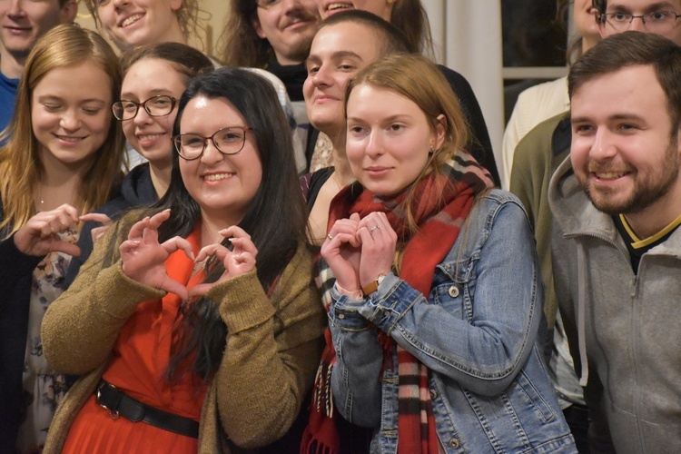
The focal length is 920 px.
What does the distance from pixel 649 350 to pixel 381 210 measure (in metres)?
0.69

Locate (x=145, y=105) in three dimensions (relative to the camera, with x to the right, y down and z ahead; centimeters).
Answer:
(-56, -35, 264)

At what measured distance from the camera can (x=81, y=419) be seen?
7.39 feet

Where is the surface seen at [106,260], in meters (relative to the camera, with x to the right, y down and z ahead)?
(-0.59, 0.08, 2.32)

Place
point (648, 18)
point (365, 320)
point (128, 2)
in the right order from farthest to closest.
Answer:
point (128, 2) > point (648, 18) > point (365, 320)

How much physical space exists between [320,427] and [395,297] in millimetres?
452

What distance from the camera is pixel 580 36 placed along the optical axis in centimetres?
321

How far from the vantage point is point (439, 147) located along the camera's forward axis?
2.19m

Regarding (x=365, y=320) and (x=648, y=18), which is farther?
(x=648, y=18)

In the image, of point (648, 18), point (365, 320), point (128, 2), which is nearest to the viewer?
point (365, 320)

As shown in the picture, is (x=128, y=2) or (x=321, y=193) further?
(x=128, y=2)

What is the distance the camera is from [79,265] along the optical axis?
2.51 m

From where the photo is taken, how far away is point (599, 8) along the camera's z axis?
2596mm

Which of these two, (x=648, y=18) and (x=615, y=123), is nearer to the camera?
(x=615, y=123)

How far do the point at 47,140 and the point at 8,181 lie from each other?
18 cm

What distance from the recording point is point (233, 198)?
7.59ft

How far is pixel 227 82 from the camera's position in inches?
92.3

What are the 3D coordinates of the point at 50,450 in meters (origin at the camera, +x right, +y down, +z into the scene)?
(-0.71, 0.55, 2.25)

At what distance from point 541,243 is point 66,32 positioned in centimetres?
155

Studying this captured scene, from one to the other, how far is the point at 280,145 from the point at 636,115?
88 centimetres

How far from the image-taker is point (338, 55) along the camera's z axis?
2.57 meters

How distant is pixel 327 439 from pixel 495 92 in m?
2.08

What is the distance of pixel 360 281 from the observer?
6.68 ft
